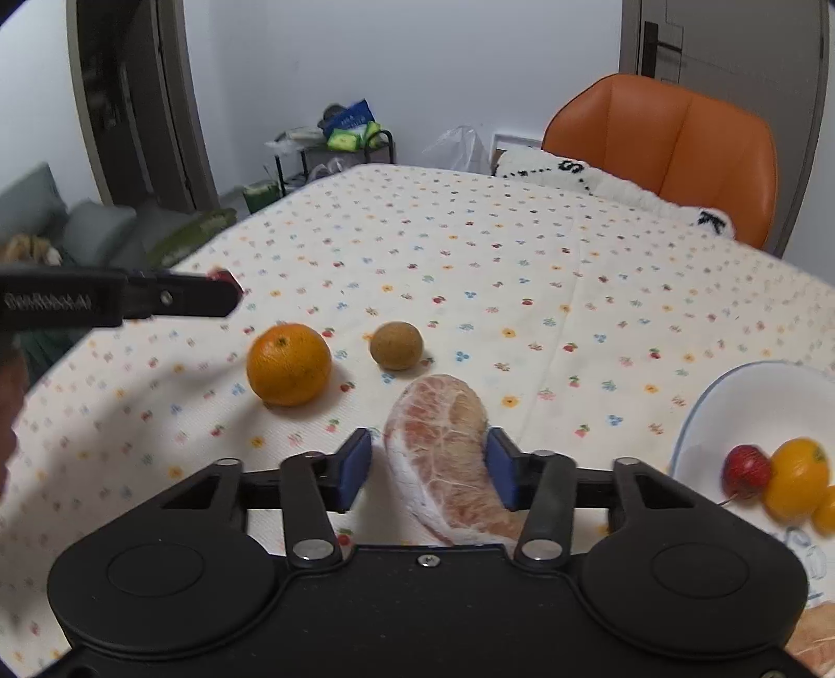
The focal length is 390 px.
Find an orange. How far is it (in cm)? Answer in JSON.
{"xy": [288, 364], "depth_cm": 17.2}
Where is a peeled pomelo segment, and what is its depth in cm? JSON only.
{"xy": [444, 454], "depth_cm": 11.9}
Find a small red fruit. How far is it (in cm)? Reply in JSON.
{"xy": [747, 471], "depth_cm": 11.9}
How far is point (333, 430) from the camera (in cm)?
18.0
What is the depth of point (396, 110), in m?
1.625
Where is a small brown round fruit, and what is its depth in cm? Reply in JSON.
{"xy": [395, 346], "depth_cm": 19.6}
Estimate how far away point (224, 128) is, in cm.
209.3
